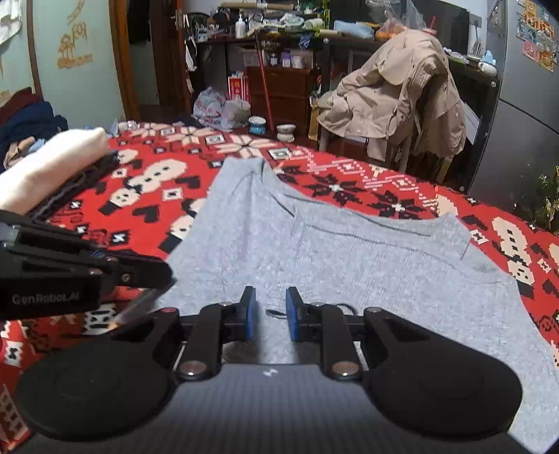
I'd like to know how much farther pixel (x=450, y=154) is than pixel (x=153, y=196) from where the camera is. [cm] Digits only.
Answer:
54.8
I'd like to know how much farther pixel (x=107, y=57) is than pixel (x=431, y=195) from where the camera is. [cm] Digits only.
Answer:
92.1
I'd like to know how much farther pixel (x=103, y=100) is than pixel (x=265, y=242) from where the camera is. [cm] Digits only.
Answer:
114.3
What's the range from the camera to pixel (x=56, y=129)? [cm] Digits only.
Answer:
98.3
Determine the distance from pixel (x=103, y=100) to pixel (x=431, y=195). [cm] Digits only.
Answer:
194.6
